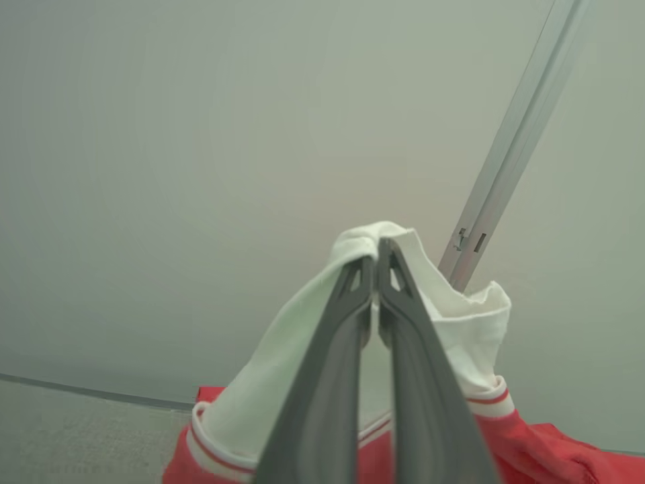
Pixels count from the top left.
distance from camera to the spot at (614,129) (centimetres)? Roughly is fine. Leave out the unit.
44
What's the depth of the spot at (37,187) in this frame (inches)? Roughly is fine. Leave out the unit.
18
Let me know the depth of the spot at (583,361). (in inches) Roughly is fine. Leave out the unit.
24
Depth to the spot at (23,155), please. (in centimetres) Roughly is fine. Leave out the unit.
43
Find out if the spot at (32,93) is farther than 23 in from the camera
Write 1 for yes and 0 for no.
0
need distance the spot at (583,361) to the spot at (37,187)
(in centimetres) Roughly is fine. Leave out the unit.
96
